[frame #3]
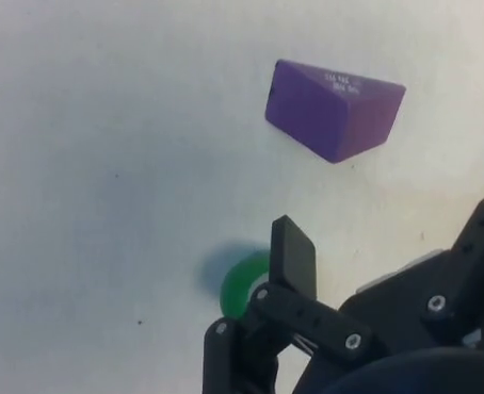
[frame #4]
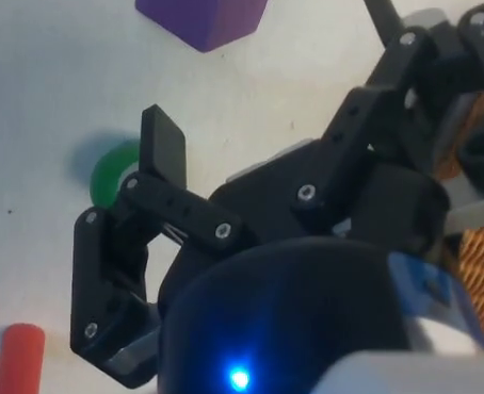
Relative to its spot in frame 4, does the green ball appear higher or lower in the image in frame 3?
lower

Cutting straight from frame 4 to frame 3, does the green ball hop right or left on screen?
right

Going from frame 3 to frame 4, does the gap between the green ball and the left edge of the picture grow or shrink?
shrink

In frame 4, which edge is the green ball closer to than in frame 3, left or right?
left

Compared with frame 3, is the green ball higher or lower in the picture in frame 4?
higher

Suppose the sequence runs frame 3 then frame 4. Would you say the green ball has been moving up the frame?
yes

